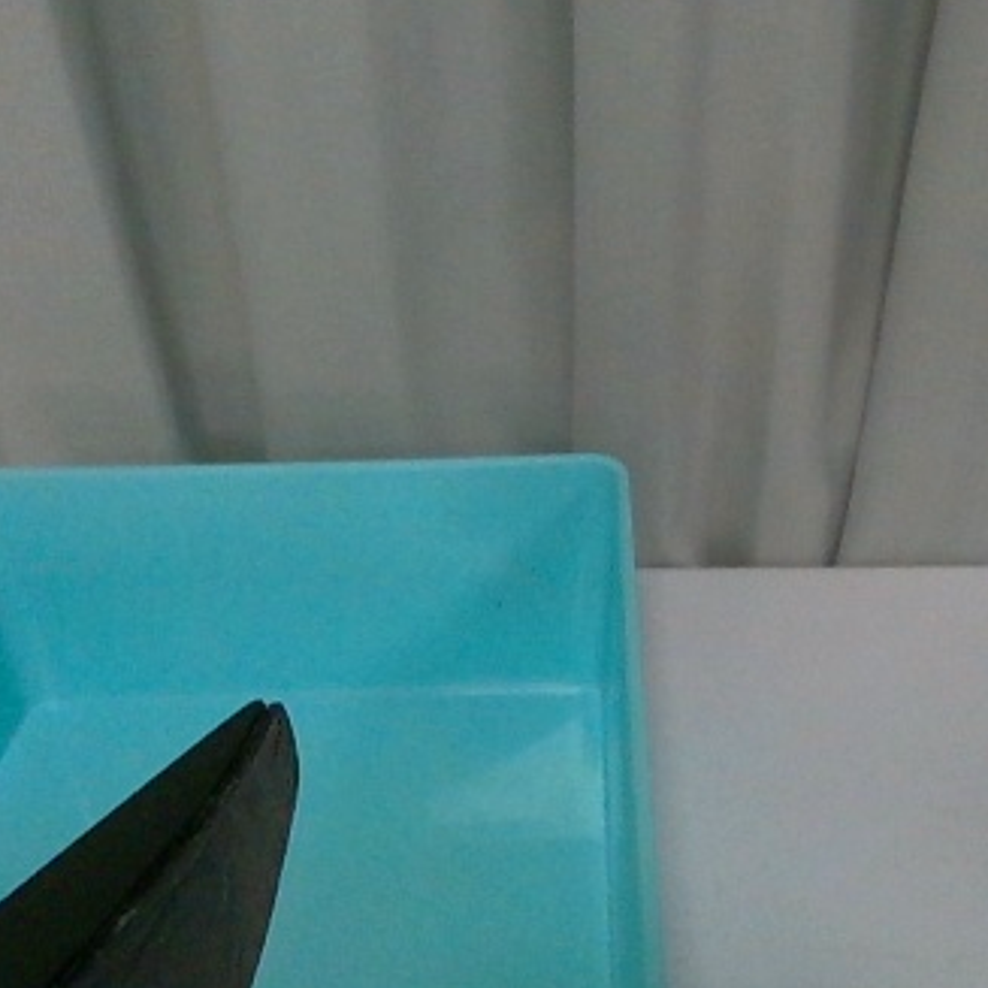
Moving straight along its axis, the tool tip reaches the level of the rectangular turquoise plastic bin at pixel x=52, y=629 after 27.7 centimetres.
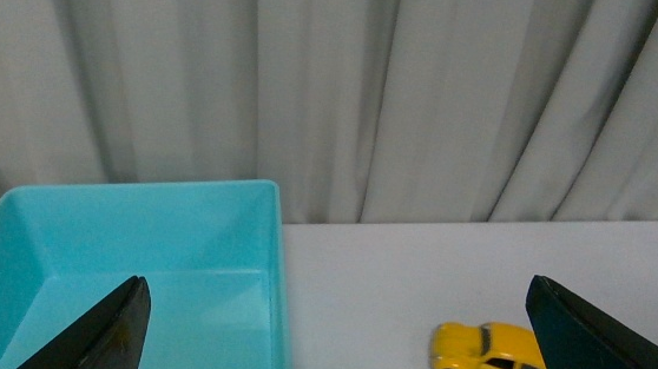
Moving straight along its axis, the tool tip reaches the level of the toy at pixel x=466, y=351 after 17.2 centimetres.
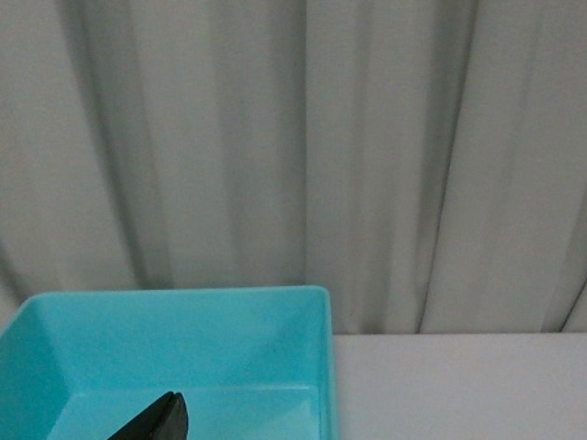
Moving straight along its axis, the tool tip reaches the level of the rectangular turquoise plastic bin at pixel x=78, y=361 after 27.6 centimetres.
